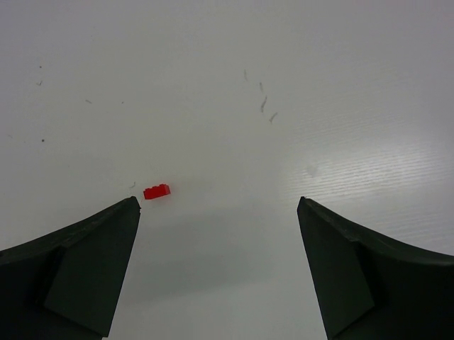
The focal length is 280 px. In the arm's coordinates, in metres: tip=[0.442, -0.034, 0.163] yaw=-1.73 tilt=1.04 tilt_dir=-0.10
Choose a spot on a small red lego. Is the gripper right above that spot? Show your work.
Small red lego: pixel (153, 193)
Where the gripper would land: (237, 210)
Offset right in the picture ≈ -0.087 m
Offset up in the picture ≈ 0.018 m
Picture right, in the arm's axes = (cos(yaw), sin(yaw)) = (cos(-1.73), sin(-1.73)) = (-0.159, -0.987)
Picture up, in the arm's axes = (-sin(yaw), cos(yaw)) = (0.987, -0.159)
Move = offset right * picture right + offset up * picture up = -0.087 * (-0.159, -0.987) + 0.018 * (0.987, -0.159) = (0.032, 0.083) m
New position = tip + move = (0.442, -0.034) + (0.032, 0.083) = (0.474, 0.049) m
Length of the move = sqrt(0.032^2 + 0.083^2) = 0.089 m
Lined up (within 0.02 m)? 0.089 >= 0.02, so no
